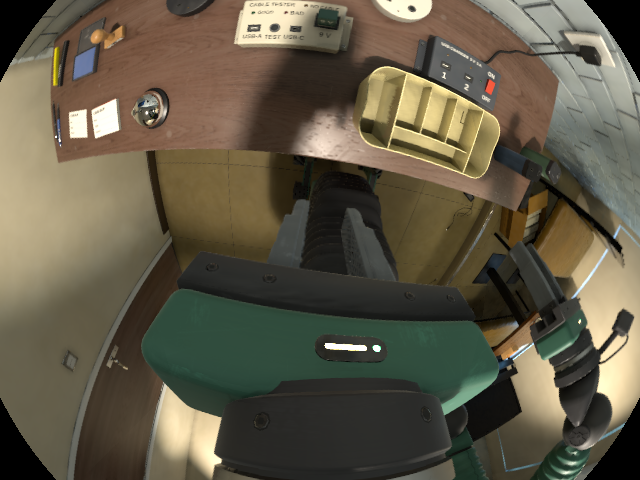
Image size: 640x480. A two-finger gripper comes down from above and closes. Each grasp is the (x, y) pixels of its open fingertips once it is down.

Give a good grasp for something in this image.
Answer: [[105, 99], [108, 136]]

